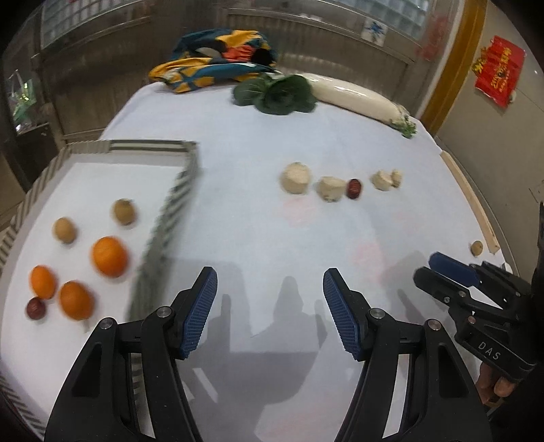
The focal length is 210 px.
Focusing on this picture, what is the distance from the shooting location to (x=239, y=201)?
0.21 metres

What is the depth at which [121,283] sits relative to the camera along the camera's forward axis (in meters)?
0.14

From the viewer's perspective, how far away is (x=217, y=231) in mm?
185

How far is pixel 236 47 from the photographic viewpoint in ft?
1.29

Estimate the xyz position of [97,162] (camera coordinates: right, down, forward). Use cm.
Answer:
(-24.1, -8.3, 21.1)

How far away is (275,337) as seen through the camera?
13.9 cm

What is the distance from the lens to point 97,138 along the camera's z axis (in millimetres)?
651

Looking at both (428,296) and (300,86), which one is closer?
(428,296)

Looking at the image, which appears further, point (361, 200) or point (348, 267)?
point (361, 200)

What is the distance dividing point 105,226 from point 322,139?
32.0 cm

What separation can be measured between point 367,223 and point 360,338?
0.18 metres

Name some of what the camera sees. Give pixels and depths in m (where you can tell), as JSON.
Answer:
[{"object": "colourful cloth bag", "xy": [217, 61], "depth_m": 0.363}, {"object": "wooden strip", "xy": [471, 200]}, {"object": "long white radish", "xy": [360, 96], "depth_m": 0.388}, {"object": "white cloth", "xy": [258, 210], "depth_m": 0.206}, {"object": "small brown fruit", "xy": [476, 247]}, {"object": "dark red fruit", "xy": [35, 308]}]

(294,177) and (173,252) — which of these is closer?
(173,252)

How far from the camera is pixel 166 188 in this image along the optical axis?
20.3 centimetres

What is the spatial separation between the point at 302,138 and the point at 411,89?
0.62m

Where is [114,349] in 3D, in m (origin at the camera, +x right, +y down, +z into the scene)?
(-0.056, 0.046, 0.049)

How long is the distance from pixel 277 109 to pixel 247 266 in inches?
11.68

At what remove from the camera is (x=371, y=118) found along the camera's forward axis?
1.410ft
